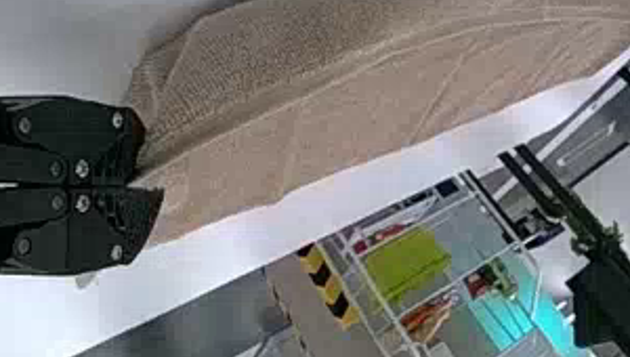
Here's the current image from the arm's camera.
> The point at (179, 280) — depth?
Roughly 526mm.
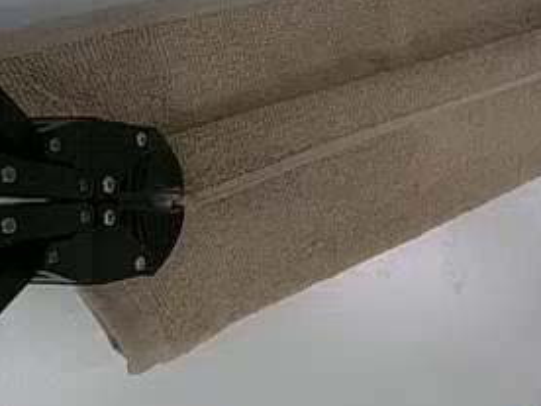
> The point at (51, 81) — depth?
Roughly 195mm.
